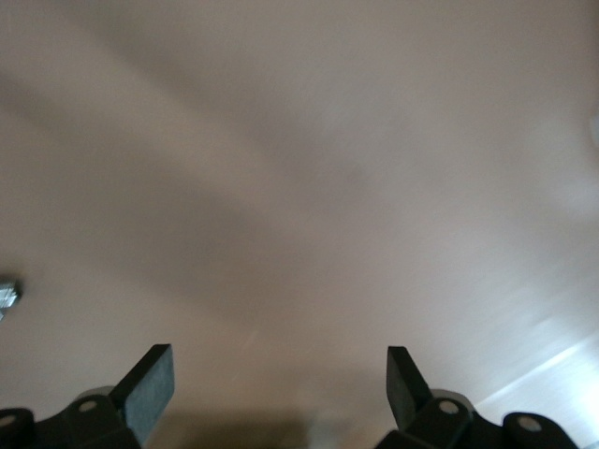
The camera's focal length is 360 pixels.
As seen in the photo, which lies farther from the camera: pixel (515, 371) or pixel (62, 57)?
pixel (515, 371)
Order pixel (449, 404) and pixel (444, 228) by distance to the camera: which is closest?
pixel (449, 404)
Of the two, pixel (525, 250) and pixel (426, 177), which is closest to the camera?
pixel (426, 177)
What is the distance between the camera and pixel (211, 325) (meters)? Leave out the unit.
0.373
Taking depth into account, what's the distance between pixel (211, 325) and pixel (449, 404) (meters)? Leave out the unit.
0.305
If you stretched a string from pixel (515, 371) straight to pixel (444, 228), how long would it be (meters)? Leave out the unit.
0.449
